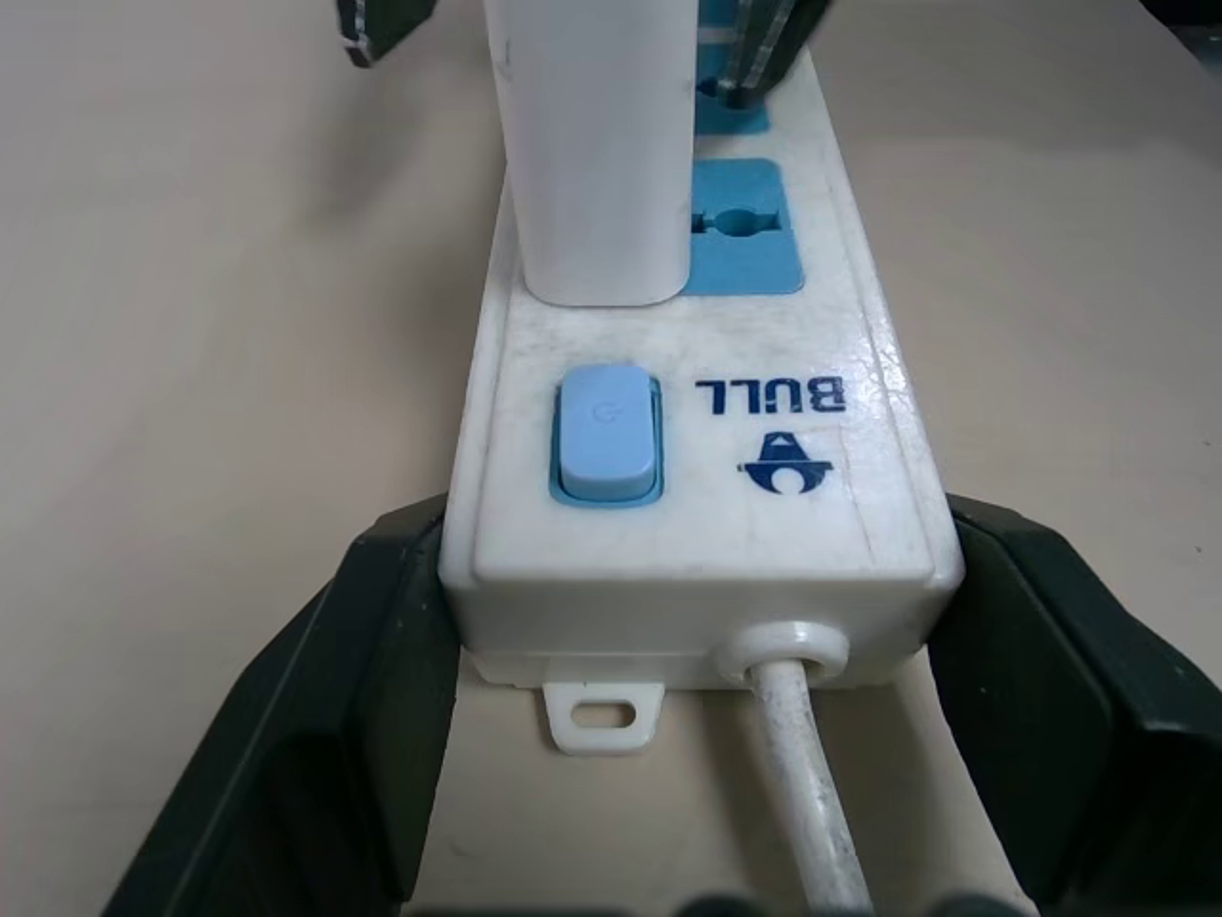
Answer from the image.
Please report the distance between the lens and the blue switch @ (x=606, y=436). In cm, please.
9
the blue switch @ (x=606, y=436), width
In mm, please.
13
